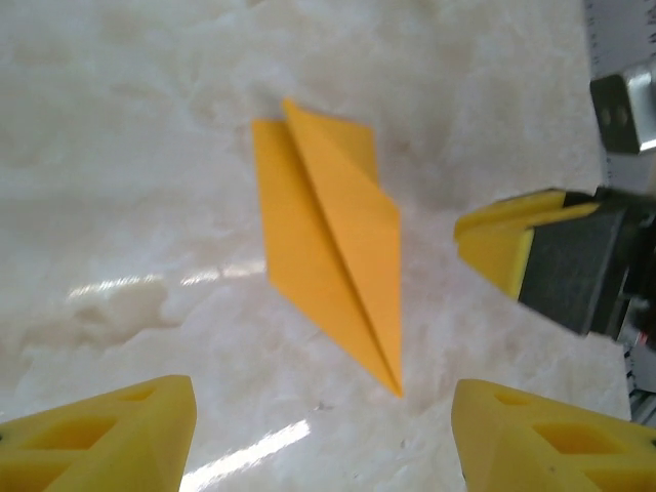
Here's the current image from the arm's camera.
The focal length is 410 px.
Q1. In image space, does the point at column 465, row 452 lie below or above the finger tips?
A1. below

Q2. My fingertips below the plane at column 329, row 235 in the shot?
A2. yes

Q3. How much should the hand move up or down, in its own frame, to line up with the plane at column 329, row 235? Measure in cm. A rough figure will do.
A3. down 3

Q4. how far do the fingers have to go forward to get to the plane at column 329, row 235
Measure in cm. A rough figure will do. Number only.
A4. 17

